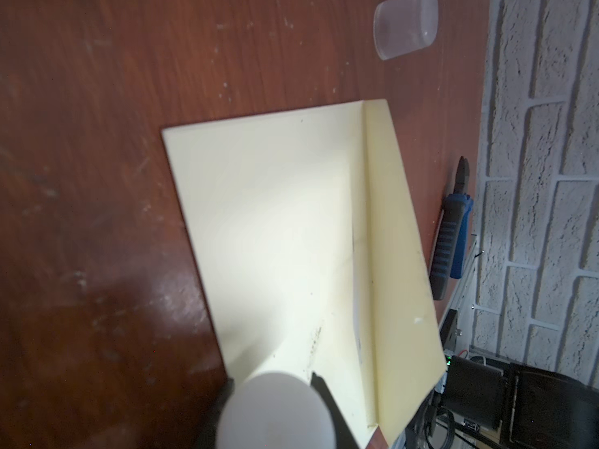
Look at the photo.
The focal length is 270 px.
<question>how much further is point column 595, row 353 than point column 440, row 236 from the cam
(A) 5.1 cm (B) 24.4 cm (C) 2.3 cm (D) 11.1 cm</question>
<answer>B</answer>
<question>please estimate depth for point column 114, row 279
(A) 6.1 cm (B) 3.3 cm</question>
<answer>A</answer>
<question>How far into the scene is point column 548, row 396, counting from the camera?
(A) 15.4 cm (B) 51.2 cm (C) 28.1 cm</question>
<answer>C</answer>
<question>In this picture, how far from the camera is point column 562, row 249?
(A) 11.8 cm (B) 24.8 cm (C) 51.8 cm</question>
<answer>C</answer>
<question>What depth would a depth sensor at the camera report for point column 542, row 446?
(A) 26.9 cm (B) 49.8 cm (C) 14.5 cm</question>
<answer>A</answer>
